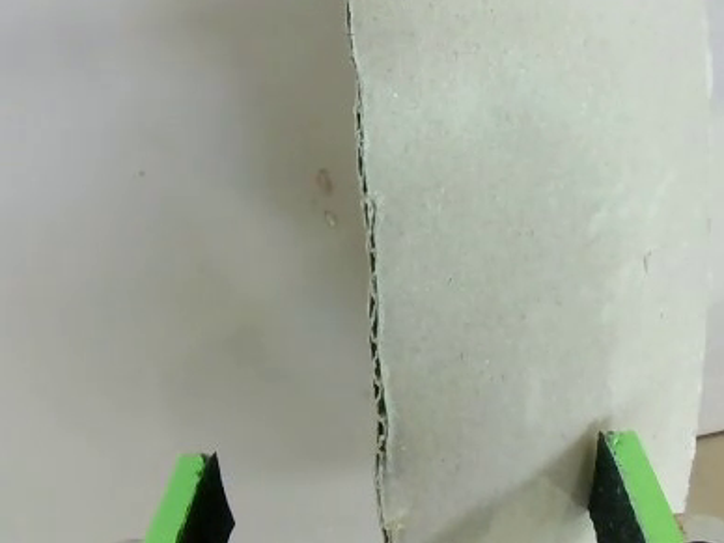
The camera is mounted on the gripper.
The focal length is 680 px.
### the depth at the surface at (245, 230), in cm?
26.3 cm

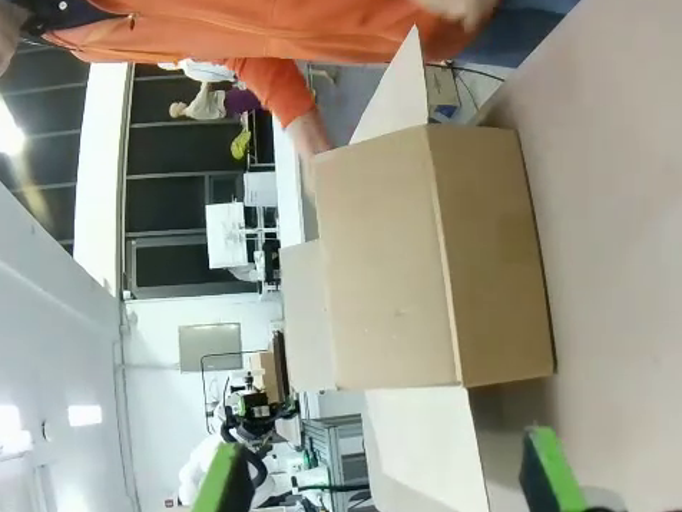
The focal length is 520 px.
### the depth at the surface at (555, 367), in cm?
44.9 cm

